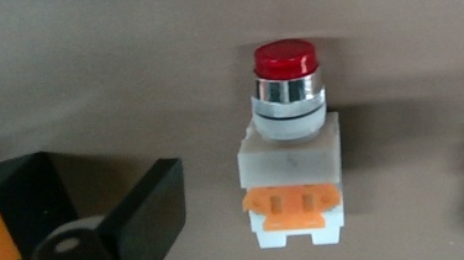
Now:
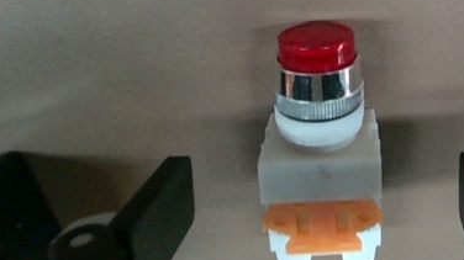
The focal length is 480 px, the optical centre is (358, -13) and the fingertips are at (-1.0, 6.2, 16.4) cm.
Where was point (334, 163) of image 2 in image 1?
[300, 154]
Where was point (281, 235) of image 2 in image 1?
[259, 215]
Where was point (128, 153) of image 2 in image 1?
[135, 151]
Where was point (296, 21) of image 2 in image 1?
[270, 39]
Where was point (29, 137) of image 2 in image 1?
[53, 139]
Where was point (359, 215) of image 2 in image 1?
[322, 197]
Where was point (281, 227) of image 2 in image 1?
[259, 208]
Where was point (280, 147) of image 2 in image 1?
[257, 141]
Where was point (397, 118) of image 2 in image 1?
[357, 118]
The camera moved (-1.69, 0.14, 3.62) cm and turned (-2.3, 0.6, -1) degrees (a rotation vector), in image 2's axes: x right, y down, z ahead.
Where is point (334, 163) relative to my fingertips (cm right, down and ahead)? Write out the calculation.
In image 1: (300, 154)
Lens distortion: small
Corrected for the turn = (300, 154) rotated by (2.3, -0.6, 1) degrees = (293, 132)
Shift in x = 293 − 334 = -41 px
Pixels from centre = 293 − 358 = -65 px
Depth = (focal length × move right − pixels from centre × move ahead) ÷ shift = (480 × (-1.69) − (-65) × 3.62) ÷ (-41) = (-811.2 − (-235.3)) ÷ (-41) = -575.9 ÷ (-41) = 14.0 cm
Right of the camera = (x − centre x) × depth ÷ focal length = (334 − 358) × 14.0 ÷ 480 = -0.7 cm
Down from the camera = (y − centre y) × depth ÷ focal length = (163 − (-13)) × 14.0 ÷ 480 = 5.1 cm
Offset = (right, down, depth) − fingertips = (-0.7, 5.1, 14.0) − (-1.0, 6.2, 16.4) = (0.3, -1.1, -2.4) cm
Between the fingers? maybe
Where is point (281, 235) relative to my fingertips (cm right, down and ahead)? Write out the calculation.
In image 1: (259, 215)
Lens distortion: small
Corrected for the turn = (259, 215) rotated by (2.3, -0.6, 1) degrees = (252, 191)
Shift in y = 191 − 235 = -44 px
Pixels from centre = 191 − (-13) = 204 px
Depth = (focal length × move down − pixels from centre × move ahead) ÷ shift = (480 × 0.14 − 204 × 3.62) ÷ (-44) = (67.2 − 738.48) ÷ (-44) = -671.28 ÷ (-44) = 15.3 cm
Right of the camera ≈ -2.4 cm
Down from the camera ≈ 8.1 cm
Offset = (right, down, depth) − fingertips = (-2.4, 8.1, 15.3) − (-1.0, 6.2, 16.4) = (-1.4, 1.9, -1.1) cm
Between the fingers? maybe
